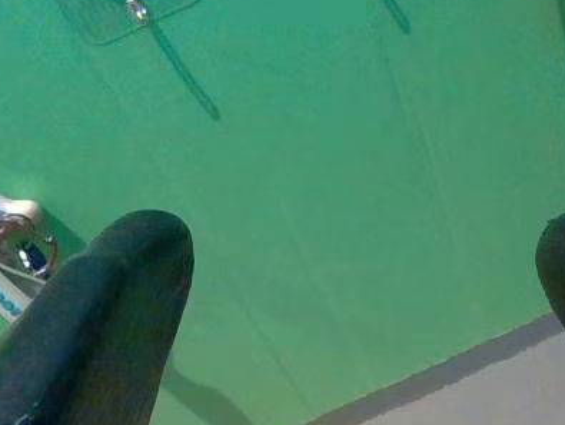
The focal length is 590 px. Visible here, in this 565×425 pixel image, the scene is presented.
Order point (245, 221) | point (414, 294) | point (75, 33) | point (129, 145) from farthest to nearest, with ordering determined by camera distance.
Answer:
point (414, 294) > point (245, 221) > point (129, 145) > point (75, 33)

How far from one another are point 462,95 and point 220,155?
0.364 feet

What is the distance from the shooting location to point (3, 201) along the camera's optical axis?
0.24m

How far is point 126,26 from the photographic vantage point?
209 millimetres

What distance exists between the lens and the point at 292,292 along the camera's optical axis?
310mm

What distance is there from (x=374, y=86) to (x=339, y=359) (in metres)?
0.18

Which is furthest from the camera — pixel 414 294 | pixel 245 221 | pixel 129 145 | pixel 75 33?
pixel 414 294

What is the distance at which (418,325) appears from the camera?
351mm

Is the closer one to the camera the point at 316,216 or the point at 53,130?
the point at 53,130

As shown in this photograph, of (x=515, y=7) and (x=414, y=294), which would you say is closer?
(x=515, y=7)

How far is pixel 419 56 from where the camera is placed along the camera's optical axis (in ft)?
0.78

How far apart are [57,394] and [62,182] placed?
0.20 meters

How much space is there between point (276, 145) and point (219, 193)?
1.35 inches

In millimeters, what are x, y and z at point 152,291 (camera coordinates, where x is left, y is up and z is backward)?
(18, -11, -85)

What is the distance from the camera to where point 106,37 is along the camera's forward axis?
0.21 m

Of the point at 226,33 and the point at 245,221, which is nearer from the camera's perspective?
the point at 226,33

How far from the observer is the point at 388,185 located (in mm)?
279

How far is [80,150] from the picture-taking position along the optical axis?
236mm

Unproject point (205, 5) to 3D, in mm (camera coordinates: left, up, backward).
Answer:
(28, 75, -209)

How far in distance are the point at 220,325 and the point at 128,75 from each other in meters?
0.15

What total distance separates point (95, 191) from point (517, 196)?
0.21m

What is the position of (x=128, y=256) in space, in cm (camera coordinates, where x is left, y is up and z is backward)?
(2.1, -0.6, -8.0)

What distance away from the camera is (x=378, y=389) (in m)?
0.39
